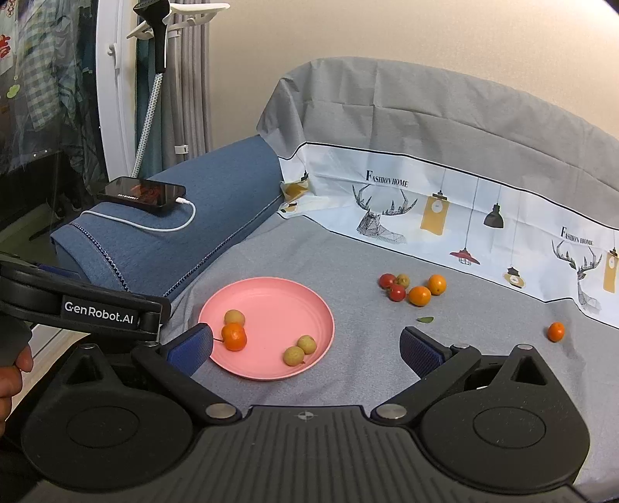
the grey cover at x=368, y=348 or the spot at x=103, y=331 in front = The spot at x=103, y=331
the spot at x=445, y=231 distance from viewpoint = 68.3 cm
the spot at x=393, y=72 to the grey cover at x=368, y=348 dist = 68.4 cm
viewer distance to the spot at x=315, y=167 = 77.6 cm
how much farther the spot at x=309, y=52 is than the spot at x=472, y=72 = 18.4 cm
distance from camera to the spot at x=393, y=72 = 63.2 cm
